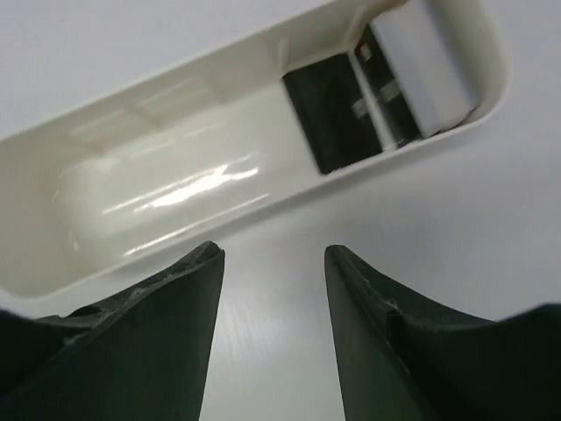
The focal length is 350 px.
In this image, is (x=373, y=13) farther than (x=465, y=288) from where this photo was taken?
No

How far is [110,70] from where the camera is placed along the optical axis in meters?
0.28

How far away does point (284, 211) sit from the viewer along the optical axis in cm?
28.0

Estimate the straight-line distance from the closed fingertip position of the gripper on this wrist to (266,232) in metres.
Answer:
0.13

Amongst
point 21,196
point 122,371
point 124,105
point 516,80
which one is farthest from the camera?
point 516,80

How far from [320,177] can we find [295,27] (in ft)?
0.36

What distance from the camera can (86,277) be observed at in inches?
11.07

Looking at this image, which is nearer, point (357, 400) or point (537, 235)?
point (357, 400)

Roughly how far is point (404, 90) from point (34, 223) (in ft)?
0.93

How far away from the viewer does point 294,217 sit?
280mm

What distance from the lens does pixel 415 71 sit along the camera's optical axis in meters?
0.22

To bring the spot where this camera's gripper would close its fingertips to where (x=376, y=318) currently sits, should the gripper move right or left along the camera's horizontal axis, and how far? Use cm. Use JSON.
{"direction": "right", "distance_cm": 2.4}

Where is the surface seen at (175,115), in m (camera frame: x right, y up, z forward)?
(-0.077, 0.069, 0.257)

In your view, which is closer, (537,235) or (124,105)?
(124,105)

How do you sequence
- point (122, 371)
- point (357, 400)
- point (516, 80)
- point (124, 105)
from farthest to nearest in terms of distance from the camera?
point (516, 80) → point (124, 105) → point (357, 400) → point (122, 371)

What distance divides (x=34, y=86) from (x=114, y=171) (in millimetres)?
101

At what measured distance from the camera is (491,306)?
0.28 metres

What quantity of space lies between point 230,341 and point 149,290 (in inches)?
8.41

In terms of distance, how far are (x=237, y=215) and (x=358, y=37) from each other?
162 mm

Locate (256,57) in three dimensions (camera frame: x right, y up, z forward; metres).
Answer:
(-0.015, 0.100, 0.229)

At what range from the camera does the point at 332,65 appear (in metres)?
0.27

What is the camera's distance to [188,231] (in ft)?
0.92

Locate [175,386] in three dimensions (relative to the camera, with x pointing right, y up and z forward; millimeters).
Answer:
(-26, -45, 85)

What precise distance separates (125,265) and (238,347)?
4.55 inches

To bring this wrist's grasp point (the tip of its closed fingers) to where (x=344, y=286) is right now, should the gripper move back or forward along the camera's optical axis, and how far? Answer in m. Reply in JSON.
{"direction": "back", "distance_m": 0.042}

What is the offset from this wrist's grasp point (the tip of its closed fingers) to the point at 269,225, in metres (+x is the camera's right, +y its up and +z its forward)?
(-0.005, 0.004, 0.131)

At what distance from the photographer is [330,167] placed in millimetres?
273
